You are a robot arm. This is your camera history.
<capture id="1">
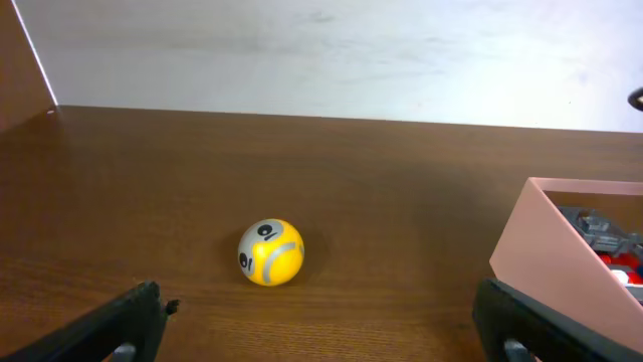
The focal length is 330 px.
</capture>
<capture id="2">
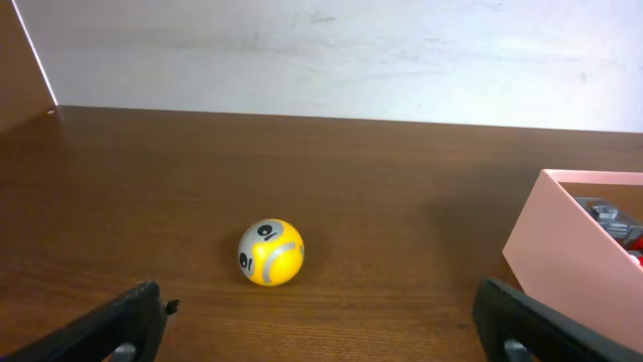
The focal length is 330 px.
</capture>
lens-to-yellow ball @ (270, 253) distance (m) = 0.27
